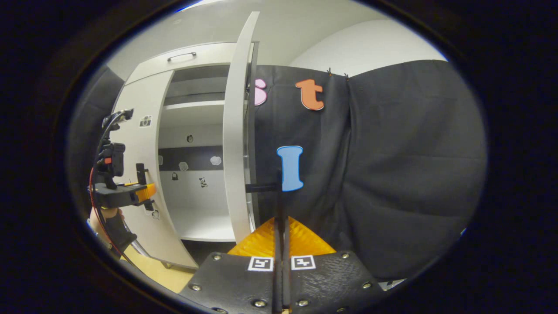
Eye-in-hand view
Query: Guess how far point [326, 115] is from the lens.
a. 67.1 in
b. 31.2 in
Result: b
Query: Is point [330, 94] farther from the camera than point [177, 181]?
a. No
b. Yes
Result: b
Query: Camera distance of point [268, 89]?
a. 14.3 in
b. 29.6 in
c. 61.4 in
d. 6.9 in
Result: b
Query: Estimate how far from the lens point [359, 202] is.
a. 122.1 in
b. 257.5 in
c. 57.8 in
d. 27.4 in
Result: d
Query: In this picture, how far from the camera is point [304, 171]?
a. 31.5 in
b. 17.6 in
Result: a
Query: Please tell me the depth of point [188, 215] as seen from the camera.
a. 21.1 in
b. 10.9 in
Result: a
